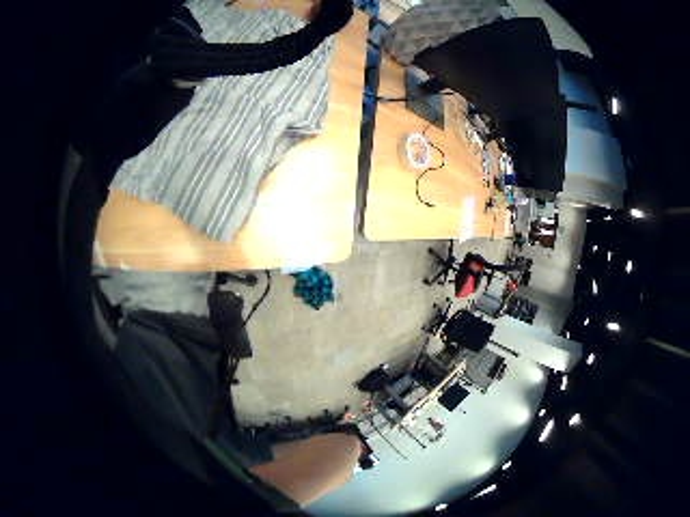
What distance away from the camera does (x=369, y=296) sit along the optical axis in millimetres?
1434

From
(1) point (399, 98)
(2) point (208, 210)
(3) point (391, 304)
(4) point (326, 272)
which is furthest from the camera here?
(3) point (391, 304)

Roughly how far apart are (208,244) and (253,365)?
137.1 cm

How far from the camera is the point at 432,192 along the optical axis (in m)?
0.520

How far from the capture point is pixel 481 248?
99.33 inches

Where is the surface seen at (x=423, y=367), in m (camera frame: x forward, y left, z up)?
(2.205, -1.292, -2.267)

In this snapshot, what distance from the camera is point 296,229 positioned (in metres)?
0.291

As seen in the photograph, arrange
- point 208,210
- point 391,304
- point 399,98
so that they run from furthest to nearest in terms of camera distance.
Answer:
point 391,304
point 399,98
point 208,210

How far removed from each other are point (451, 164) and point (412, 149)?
257 millimetres

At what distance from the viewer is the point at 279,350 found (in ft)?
3.546

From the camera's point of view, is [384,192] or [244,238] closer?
[244,238]

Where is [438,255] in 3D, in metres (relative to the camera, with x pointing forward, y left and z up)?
(1.778, -1.048, -0.229)

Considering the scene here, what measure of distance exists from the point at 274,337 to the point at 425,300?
1.722 metres

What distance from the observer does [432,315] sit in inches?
79.46

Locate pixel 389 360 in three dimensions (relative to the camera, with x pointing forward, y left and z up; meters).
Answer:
(1.710, -0.504, -1.550)

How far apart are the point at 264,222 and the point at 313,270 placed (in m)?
0.862

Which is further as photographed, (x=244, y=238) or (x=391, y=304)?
(x=391, y=304)

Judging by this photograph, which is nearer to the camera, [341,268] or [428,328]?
[341,268]

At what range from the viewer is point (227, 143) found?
19.8cm

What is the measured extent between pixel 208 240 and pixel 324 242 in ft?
0.683

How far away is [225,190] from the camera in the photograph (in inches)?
8.12

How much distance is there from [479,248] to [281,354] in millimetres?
3259

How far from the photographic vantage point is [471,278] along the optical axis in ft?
4.434
